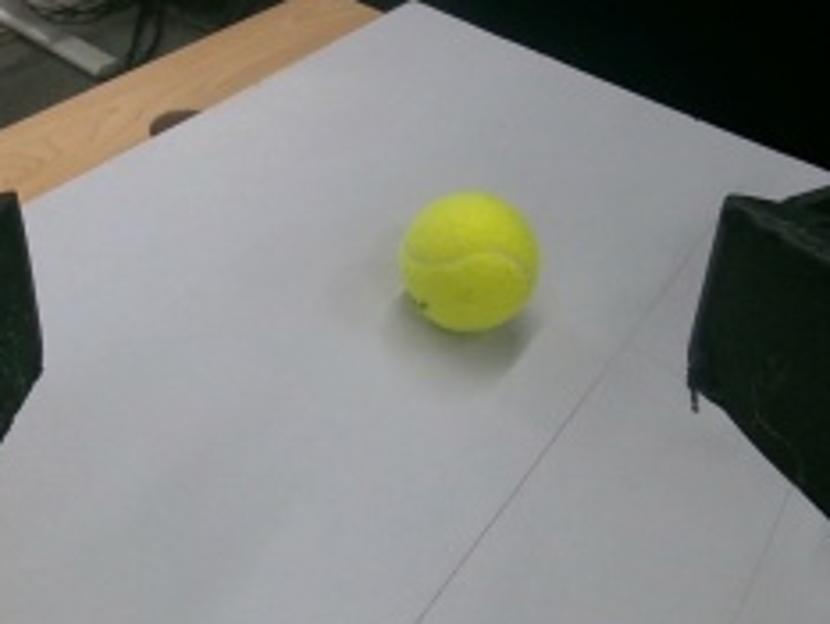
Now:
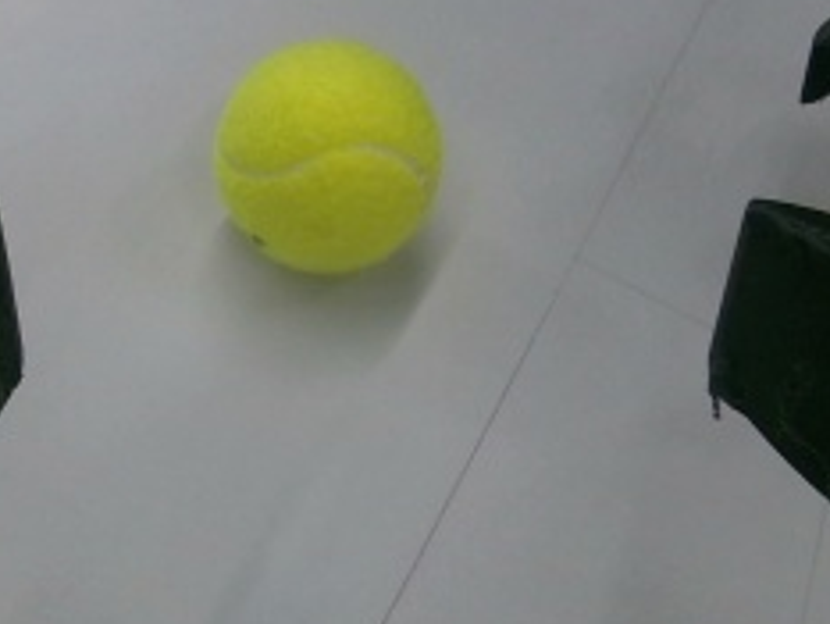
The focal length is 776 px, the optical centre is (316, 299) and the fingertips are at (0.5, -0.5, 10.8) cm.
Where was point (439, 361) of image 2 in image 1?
[529, 394]
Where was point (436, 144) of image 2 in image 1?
[536, 257]
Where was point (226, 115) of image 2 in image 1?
[410, 231]
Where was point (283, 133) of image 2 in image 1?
[448, 241]
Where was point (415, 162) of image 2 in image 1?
[522, 265]
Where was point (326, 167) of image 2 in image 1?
[471, 262]
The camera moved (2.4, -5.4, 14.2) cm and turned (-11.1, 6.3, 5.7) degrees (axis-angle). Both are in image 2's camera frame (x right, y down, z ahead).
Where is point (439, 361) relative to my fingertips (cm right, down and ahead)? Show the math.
Same point in image 1: (529, 394)
Lens distortion: small
Without the rotation = (529, 394) rotated by (11.1, -6.3, -5.7) degrees = (440, 226)
Parallax in y = 226 − 361 = -135 px
Pixels from centre = 226 − 299 = -73 px
Depth = (focal length × move down − pixels from centre × move ahead) ÷ parallax = (776 × (-5.4) − (-73) × 14.2) ÷ (-135) = (-4190.4 − (-1036.6)) ÷ (-135) = -3153.8 ÷ (-135) = 23.4 cm
Right of the camera = (x − centre x) × depth ÷ focal length = (439 − 316) × 23.4 ÷ 776 = 3.7 cm
Down from the camera = (y − centre y) × depth ÷ focal length = (361 − 299) × 23.4 ÷ 776 = 1.9 cm
From the fingertips = (right, down, depth) − fingertips = (3.7, 1.9, 23.4) − (0.5, -0.5, 10.8) = (3.2, 2.4, 12.6) cm
Would the fingertips close on that exact spot? no
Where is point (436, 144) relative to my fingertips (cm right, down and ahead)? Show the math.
Same point in image 1: (536, 257)
Lens distortion: small
Without the rotation = (536, 257) rotated by (11.1, -6.3, -5.7) degrees = (439, 88)
Parallax in y = 88 − 144 = -56 px
Pixels from centre = 88 − 299 = -211 px
Depth = (focal length × move down − pixels from centre × move ahead) ÷ parallax = (776 × (-5.4) − (-211) × 14.2) ÷ (-56) = (-4190.4 − (-2996.2)) ÷ (-56) = -1194.2 ÷ (-56) = 21.3 cm
Right of the camera = (x − centre x) × depth ÷ focal length = (436 − 316) × 21.3 ÷ 776 = 3.3 cm
Down from the camera = (y − centre y) × depth ÷ focal length = (144 − 299) × 21.3 ÷ 776 = -4.3 cm
From the fingertips = (right, down, depth) − fingertips = (3.3, -4.3, 21.3) − (0.5, -0.5, 10.8) = (2.8, -3.8, 10.5) cm
Would the fingertips close on that exact spot? no
